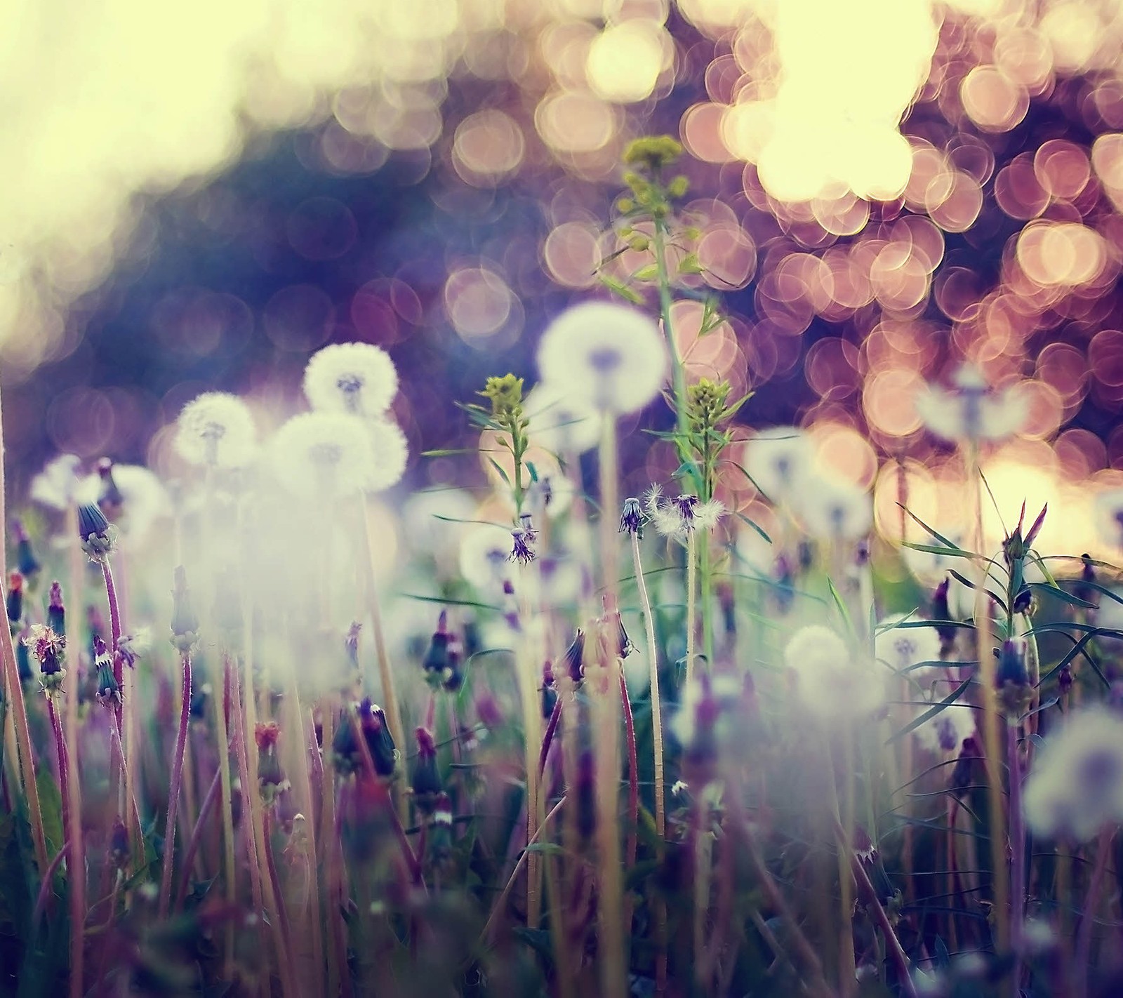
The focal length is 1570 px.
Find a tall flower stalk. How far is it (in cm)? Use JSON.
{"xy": [180, 750], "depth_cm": 55.7}
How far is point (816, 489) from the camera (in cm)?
78.0
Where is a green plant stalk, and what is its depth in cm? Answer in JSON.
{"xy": [991, 714], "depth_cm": 53.2}
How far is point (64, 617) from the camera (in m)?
0.641
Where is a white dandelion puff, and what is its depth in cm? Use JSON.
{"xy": [604, 356], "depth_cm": 59.8}
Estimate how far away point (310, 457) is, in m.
0.583
